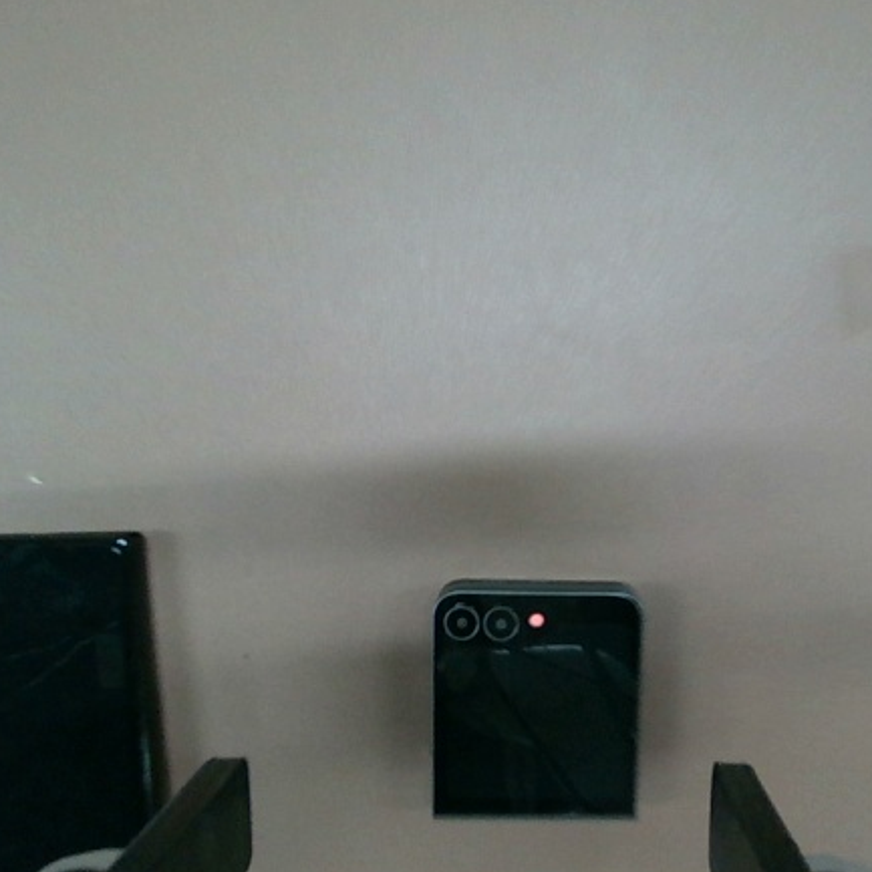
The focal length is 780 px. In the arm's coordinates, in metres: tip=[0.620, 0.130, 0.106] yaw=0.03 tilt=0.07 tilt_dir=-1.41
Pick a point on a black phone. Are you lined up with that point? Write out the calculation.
Black phone: pixel (538, 699)
Going straight down, the gripper lands at: (498, 620)
Offset right in the image ≈ 0.013 m
Offset up in the image ≈ -0.028 m
Image right, in the arm's axes = (cos(yaw), sin(yaw)) = (cos(0.03), sin(0.03)) = (1.000, 0.030)
Image up, in the arm's axes = (-sin(yaw), cos(yaw)) = (-0.030, 1.000)
Move = offset right × image right + offset up × image up = 0.013 × (1.000, 0.030) + (-0.028) × (-0.030, 1.000) = (0.014, -0.028) m
Goal = tip + move = (0.620, 0.130) + (0.014, -0.028) = (0.634, 0.102) m
Distance to move = √(0.014² + (-0.028)²) = 0.031 m
Lined up (within 0.02 m)? 0.031 ≥ 0.02, so no
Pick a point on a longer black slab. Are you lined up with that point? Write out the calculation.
Longer black slab: pixel (43, 699)
Going straight down, the gripper lands at: (498, 620)
Offset right in the image ≈ -0.159 m
Offset up in the image ≈ -0.025 m
Image right, in the arm's axes = (cos(yaw), sin(yaw)) = (cos(0.03), sin(0.03)) = (1.000, 0.030)
Image up, in the arm's axes = (-sin(yaw), cos(yaw)) = (-0.030, 1.000)
Move = offset right × image right + offset up × image up = -0.159 × (1.000, 0.030) + (-0.025) × (-0.030, 1.000) = (-0.158, -0.030) m
Goal = tip + move = (0.620, 0.130) + (-0.158, -0.030) = (0.462, 0.100) m
Distance to move = √((-0.158)² + (-0.030)²) = 0.161 m
Lined up (within 0.02 m)? 0.161 ≥ 0.02, so no
